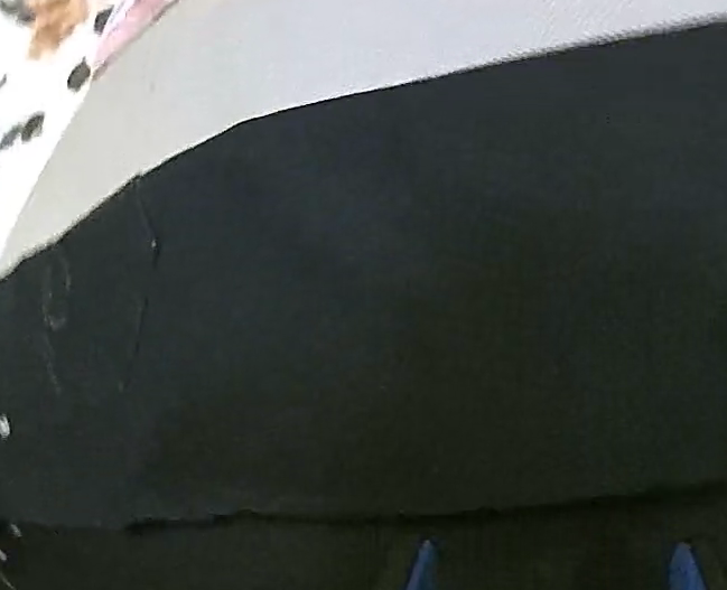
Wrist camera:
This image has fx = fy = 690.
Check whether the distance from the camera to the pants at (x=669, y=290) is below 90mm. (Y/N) N
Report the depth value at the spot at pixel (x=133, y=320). 288mm
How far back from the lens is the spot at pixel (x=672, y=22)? 210mm
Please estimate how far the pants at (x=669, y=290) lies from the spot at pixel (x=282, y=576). 139mm
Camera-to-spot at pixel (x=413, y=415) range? 192mm
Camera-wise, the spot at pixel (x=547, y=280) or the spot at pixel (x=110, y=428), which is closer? The spot at pixel (x=547, y=280)
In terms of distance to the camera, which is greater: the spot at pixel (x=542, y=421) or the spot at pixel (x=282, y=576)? The spot at pixel (x=282, y=576)
